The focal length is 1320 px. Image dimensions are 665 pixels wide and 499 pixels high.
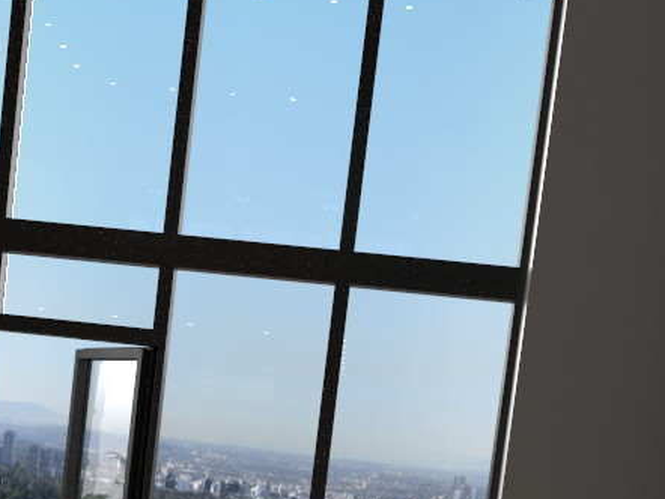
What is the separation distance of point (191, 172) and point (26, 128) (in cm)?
86

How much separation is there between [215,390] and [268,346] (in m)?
0.34

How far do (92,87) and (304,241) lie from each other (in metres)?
1.29

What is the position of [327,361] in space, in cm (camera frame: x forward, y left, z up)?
(644, 2, -53)

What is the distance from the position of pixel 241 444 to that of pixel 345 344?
27.6 inches

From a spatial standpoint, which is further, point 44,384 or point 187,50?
point 44,384

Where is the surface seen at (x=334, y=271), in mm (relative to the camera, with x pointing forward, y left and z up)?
(6507, -10, -106)

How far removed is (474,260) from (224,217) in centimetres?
123

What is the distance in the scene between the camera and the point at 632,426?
6.22 meters

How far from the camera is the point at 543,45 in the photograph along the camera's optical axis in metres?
6.77

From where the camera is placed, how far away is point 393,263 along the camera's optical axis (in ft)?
21.4

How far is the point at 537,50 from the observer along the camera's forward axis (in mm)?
6764

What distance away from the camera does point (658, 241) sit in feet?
20.8

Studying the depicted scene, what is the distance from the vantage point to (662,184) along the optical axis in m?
6.39

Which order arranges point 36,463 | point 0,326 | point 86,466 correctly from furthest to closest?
point 36,463 → point 86,466 → point 0,326

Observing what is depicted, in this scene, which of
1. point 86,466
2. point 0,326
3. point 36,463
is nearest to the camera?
point 0,326

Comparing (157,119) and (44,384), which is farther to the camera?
(44,384)

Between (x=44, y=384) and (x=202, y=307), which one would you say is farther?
(x=44, y=384)

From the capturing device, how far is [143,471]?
647 cm

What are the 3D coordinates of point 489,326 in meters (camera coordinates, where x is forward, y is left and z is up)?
(6.57, -0.76, -0.38)

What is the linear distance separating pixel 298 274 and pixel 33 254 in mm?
1323

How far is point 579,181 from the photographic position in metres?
6.40

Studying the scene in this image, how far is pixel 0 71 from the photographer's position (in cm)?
678
